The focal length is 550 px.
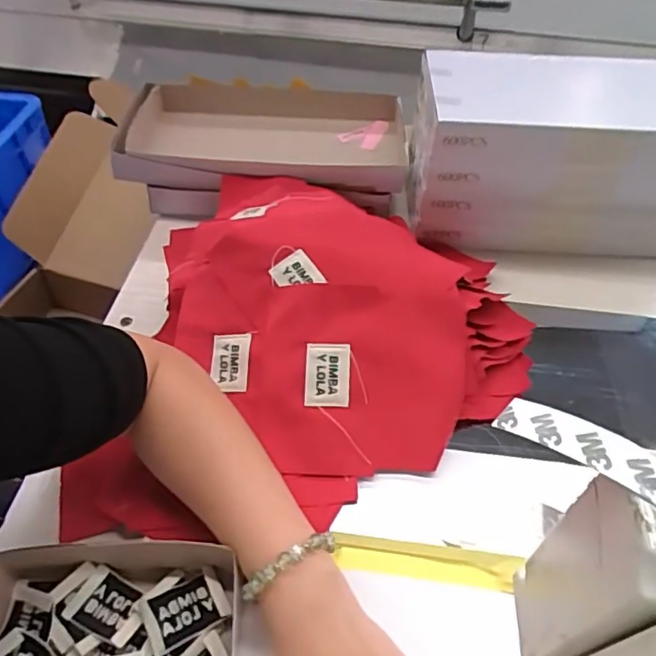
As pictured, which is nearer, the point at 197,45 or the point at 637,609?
the point at 637,609

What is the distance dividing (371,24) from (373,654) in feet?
3.45

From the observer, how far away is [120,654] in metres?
0.34

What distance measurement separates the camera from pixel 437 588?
1.250 feet

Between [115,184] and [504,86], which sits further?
[115,184]

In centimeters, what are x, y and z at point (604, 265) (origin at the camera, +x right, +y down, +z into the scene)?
(30.7, -7.0, 61.4)

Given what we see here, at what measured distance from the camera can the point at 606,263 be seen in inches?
24.20

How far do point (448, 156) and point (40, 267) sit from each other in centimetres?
60.5

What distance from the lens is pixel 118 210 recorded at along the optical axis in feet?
2.73

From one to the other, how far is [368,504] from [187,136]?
51.2cm

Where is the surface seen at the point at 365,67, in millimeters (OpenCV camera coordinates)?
(73, -499, 1040)

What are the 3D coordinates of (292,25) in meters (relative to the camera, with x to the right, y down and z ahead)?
(-0.068, -0.576, 1.032)

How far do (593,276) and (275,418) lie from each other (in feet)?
1.27

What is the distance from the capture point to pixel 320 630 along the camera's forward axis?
31.8 cm

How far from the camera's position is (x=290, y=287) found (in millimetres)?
467

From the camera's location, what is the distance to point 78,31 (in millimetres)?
1044

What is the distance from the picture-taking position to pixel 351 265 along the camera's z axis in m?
0.47

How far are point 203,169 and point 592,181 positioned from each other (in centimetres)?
39.7

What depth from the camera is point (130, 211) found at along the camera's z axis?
0.83 meters

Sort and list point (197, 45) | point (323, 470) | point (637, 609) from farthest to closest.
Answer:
point (197, 45) > point (323, 470) > point (637, 609)

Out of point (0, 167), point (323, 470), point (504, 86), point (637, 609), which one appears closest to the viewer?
point (637, 609)
